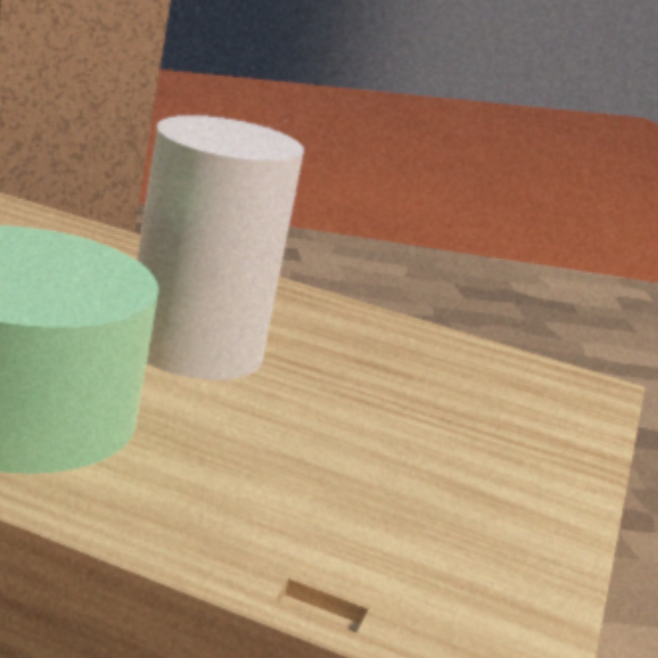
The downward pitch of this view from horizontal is 22°.
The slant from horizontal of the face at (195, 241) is 90°.
